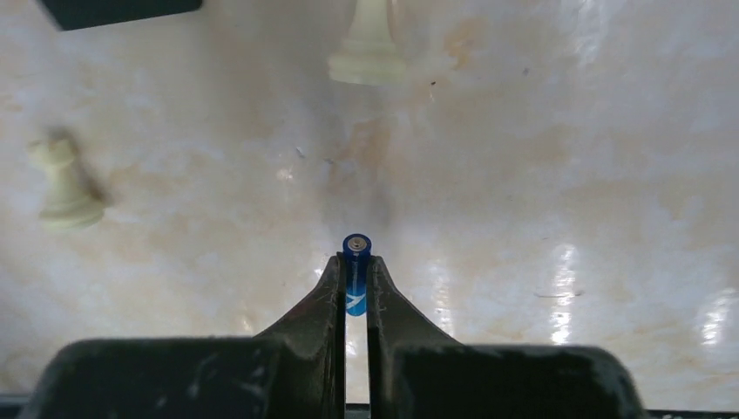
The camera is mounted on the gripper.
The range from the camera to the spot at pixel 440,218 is 15.9 centimetres.
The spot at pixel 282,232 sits 17.6 centimetres from the camera.
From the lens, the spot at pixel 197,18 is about 12.9 centimetres away.
